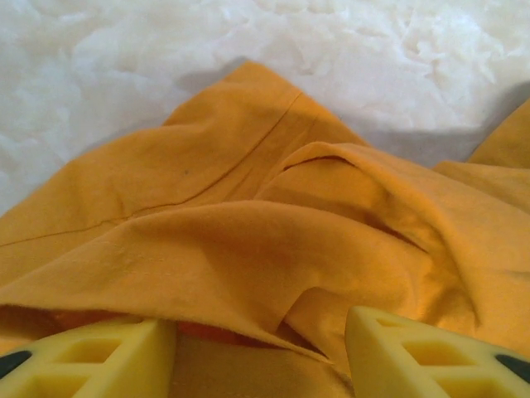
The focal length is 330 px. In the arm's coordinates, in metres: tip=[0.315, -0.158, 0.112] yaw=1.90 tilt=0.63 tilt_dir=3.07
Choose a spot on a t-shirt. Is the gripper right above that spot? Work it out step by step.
T-shirt: at (248, 232)
Where the gripper would land: (247, 308)
Error right in the image: about -0.001 m
Error up in the image: about 0.026 m
Image right, in the arm's axes = (cos(yaw), sin(yaw)) = (cos(1.90), sin(1.90)) = (-0.323, 0.946)
Image up, in the arm's axes = (-sin(yaw), cos(yaw)) = (-0.946, -0.323)
Move = error right * image right + error up * image up = -0.001 * (-0.323, 0.946) + 0.026 * (-0.946, -0.323) = (-0.024, -0.009) m
Goal = tip + move = (0.315, -0.158) + (-0.024, -0.009) = (0.291, -0.167) m
Distance to move = sqrt((-0.024)^2 + (-0.009)^2) = 0.026 m
Lined up (within 0.02 m)? 0.026 >= 0.02, so no
